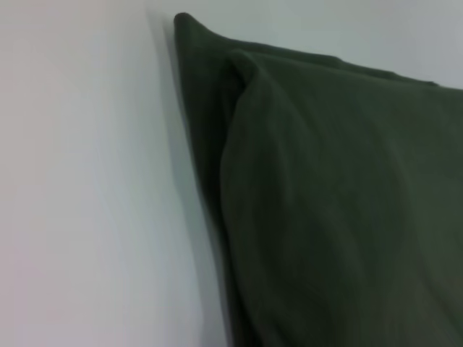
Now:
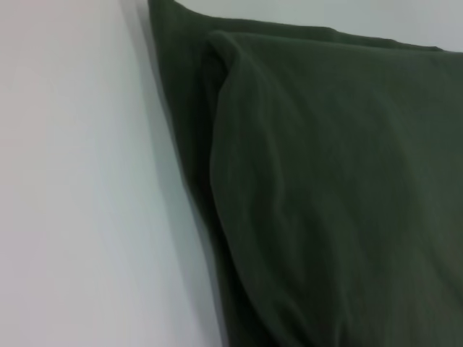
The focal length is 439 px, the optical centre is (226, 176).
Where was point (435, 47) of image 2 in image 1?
[432, 82]
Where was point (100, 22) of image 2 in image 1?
[131, 34]
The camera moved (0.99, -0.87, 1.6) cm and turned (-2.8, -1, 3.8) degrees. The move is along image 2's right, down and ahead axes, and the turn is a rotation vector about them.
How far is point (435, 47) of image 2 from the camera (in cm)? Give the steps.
Match in image 1: (432, 82)
Lens distortion: small
Corrected for the turn = (432, 82) rotated by (2.8, 1, -3.8) degrees = (437, 44)
Shift in y = 44 - 47 = -3 px, too small to triangulate
Estimated depth ≈ 38.2 cm
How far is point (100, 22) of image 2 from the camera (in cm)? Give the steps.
Match in image 1: (131, 34)
Lens distortion: small
Corrected for the turn = (131, 34) rotated by (2.8, 1, -3.8) degrees = (127, 17)
Shift in x = 127 - 100 = 27 px
Pixels from centre = 127 - 226 = -99 px
Depth = (focal length * move right - pixels from centre * move ahead) / shift = (439 * 0.99 - (-99) * 1.6) / 27 = (434.61 - (-158.4)) / 27 = 593.01 / 27 = 22.0 cm
